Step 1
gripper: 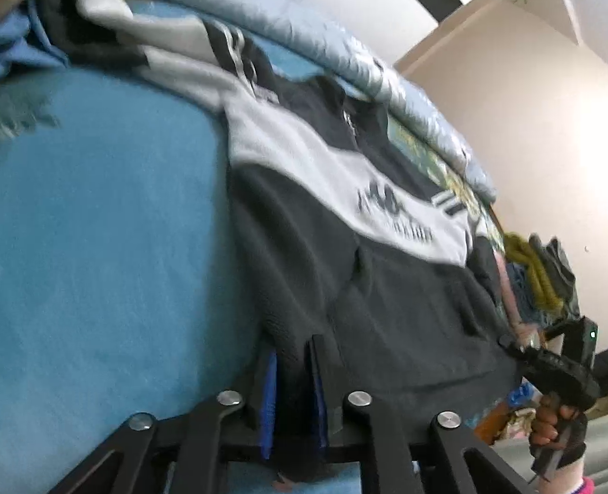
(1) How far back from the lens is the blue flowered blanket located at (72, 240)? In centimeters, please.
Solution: 11.8 centimeters
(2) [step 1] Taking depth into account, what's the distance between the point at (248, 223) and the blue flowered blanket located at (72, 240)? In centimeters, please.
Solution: 10.5 centimeters
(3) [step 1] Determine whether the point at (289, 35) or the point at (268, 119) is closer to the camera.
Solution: The point at (268, 119)
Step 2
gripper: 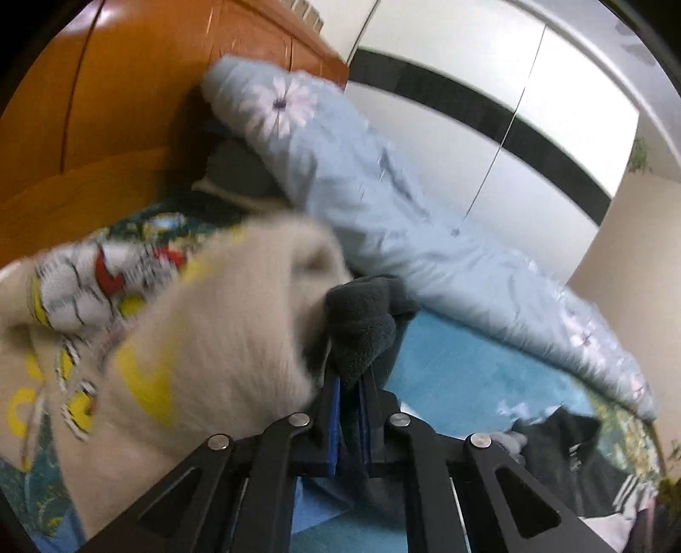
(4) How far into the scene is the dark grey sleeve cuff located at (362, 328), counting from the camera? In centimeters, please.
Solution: 10.0 centimeters
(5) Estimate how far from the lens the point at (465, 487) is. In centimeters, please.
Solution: 5.0 centimeters
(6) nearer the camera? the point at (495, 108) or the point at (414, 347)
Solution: The point at (414, 347)
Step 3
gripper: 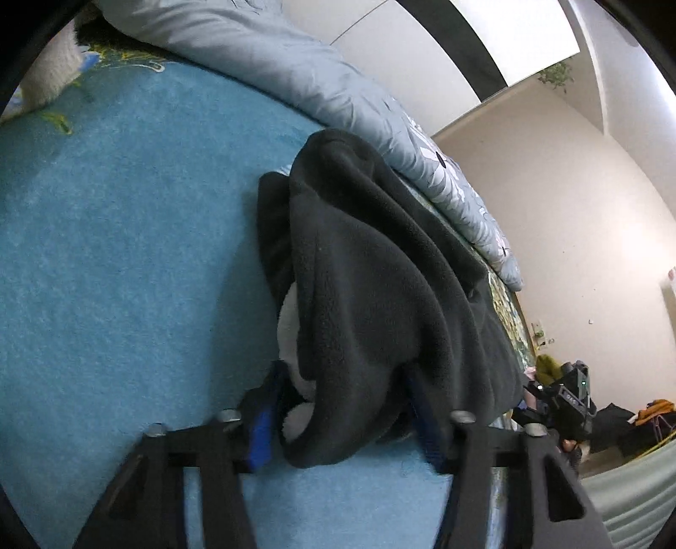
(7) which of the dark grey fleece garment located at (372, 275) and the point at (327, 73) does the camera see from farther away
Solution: The point at (327, 73)
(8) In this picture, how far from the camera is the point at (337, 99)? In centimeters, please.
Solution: 30.6 centimeters
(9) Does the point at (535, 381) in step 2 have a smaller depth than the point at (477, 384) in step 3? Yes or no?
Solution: No
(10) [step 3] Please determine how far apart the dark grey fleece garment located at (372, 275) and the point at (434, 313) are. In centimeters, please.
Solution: 3.2 centimeters
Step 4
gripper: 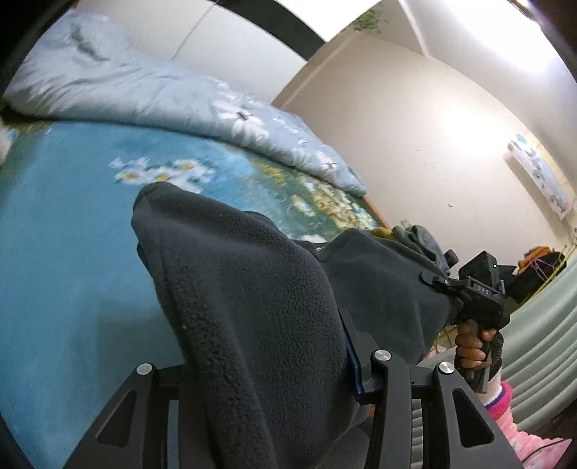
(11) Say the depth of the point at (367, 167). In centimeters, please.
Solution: 232.0 centimeters
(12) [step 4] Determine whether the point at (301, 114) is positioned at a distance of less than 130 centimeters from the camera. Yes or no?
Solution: No
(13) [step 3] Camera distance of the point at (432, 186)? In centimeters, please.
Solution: 49.1 centimeters
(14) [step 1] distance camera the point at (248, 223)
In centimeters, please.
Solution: 17.2 centimeters
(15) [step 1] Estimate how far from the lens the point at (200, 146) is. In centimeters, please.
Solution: 21.6 centimeters
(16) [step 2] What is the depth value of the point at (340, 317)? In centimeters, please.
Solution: 10.3 centimeters
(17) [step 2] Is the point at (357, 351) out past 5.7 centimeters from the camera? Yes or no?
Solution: Yes
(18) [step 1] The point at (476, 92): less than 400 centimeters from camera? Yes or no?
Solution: Yes
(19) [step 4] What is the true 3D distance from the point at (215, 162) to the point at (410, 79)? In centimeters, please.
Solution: 286.8 centimeters
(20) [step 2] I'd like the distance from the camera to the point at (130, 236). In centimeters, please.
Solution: 30.7 centimeters
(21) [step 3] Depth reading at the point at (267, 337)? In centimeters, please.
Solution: 14.2 centimeters
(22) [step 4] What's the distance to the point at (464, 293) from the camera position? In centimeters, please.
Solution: 22.7 centimeters
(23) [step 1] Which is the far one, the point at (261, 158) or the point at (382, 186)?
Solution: The point at (382, 186)
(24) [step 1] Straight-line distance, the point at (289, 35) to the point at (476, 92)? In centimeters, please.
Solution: 283.6 centimeters
